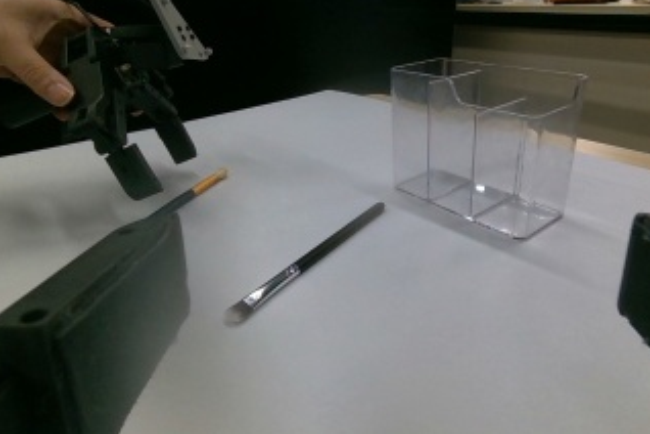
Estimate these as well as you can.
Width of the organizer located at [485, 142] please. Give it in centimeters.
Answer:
Approximately 13.0cm.
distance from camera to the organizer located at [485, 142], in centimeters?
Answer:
The camera is 28.6cm from the organizer located at [485, 142].
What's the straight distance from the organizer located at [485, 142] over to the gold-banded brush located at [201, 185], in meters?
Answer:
About 0.245m apart.
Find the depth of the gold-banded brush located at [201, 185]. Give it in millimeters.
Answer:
389mm.
